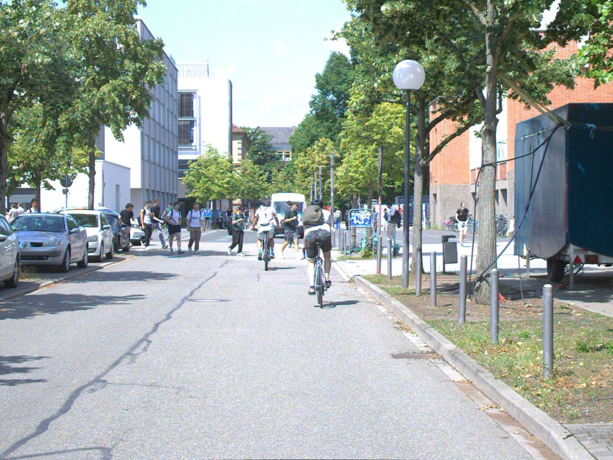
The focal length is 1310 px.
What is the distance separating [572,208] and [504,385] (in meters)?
11.2

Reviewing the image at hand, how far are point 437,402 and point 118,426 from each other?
271 cm

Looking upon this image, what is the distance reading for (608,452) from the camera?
7904 mm

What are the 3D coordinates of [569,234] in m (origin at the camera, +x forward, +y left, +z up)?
(21.68, -4.34, -0.07)

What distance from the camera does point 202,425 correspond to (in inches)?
363

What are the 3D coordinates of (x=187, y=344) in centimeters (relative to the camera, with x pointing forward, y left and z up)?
(1482, 134, -128)

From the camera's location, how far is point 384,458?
7.97 m

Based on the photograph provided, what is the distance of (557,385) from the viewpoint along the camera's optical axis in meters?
10.4

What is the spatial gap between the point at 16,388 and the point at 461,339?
17.1 ft

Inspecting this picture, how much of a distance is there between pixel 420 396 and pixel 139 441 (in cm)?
309

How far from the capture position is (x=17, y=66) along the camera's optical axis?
26398mm

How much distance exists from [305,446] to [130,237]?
3565cm

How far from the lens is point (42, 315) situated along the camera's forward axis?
19.0m

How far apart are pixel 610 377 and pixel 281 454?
3657 millimetres

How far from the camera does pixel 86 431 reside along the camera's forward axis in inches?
356

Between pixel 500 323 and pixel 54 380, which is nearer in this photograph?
pixel 54 380

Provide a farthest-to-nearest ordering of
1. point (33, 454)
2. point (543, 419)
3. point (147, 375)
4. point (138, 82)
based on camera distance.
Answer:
point (138, 82)
point (147, 375)
point (543, 419)
point (33, 454)

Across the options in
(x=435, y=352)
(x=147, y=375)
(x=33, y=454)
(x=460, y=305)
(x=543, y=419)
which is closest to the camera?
(x=33, y=454)

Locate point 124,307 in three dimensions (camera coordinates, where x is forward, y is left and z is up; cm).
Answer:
(2059, 285, -120)

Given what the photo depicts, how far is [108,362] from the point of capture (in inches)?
516

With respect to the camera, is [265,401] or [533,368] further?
[533,368]

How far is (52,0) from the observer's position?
1093 inches

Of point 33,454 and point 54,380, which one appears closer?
point 33,454
